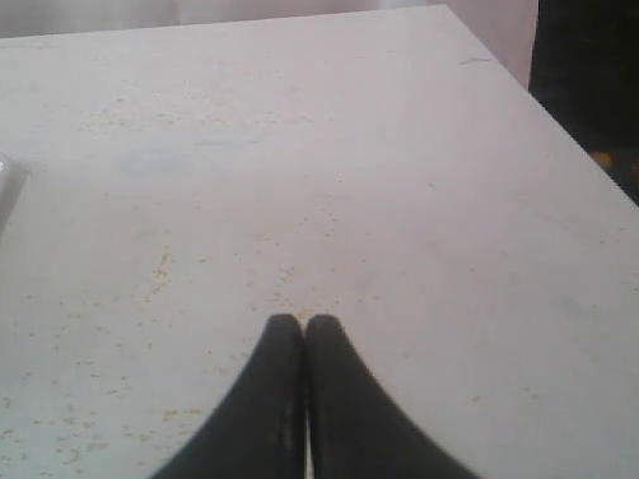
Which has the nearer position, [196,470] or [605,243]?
[196,470]

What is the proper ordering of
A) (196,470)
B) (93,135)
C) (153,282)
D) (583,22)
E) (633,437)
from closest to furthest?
(196,470) < (633,437) < (153,282) < (93,135) < (583,22)

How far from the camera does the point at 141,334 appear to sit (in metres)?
0.34

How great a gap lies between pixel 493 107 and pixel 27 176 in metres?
0.37

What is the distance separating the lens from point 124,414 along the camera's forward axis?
300mm

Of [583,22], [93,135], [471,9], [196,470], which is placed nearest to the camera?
[196,470]

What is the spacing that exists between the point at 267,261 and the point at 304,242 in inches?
1.13

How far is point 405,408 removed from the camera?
0.30 meters

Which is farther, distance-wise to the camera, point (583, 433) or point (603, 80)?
point (603, 80)

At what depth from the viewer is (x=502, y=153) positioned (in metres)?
0.47

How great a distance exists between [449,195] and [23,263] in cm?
27.8

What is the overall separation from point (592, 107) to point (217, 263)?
180.9cm

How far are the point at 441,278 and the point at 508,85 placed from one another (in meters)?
0.27

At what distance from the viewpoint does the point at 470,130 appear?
49.8cm

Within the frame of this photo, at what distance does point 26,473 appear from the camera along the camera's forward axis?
277mm

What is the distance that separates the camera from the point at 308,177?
0.45 meters

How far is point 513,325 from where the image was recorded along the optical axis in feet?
1.12

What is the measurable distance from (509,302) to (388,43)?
366mm

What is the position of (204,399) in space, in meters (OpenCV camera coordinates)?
(-0.055, 0.076, 0.306)

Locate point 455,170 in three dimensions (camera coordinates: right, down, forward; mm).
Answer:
(98, -50, 455)

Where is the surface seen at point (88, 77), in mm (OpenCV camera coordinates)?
(-220, -155, 583)

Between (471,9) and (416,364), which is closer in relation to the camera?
(416,364)

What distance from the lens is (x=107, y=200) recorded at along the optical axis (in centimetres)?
43.0
